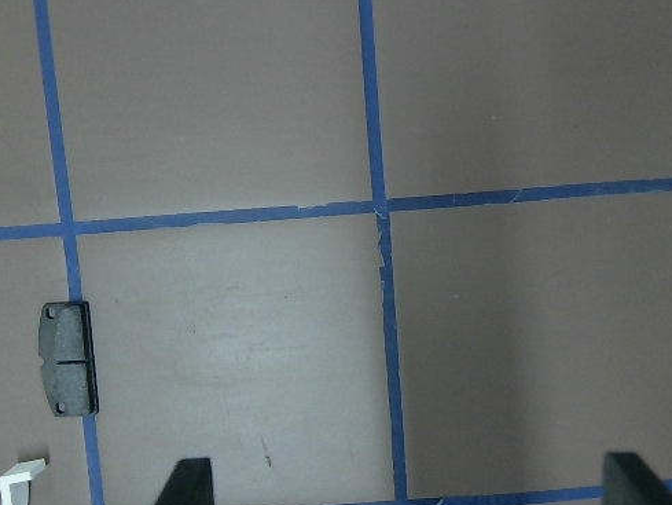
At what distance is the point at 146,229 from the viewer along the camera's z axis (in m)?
0.492

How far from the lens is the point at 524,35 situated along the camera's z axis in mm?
467

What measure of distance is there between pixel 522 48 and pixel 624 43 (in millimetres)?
76

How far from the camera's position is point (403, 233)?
1.595 feet

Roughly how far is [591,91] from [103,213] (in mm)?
380

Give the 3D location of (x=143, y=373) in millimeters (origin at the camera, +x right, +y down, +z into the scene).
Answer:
(-150, 94, 505)

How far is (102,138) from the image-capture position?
48.5 cm

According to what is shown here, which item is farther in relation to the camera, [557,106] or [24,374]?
[24,374]

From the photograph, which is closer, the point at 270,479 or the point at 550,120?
the point at 550,120

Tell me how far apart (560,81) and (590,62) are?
0.086ft

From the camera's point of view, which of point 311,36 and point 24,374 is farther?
point 24,374

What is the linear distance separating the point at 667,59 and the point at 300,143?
281 mm

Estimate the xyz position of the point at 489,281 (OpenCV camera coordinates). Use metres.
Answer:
(0.119, 0.022, 0.489)

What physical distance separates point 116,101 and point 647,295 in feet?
1.416

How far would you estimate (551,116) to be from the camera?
0.473 metres

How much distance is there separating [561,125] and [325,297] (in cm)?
22.2

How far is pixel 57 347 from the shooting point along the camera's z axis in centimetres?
49.6

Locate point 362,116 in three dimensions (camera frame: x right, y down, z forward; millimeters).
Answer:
(20, -102, 477)

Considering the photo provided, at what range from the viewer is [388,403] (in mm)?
502

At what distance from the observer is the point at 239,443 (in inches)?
20.03

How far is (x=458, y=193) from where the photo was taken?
1.580 feet
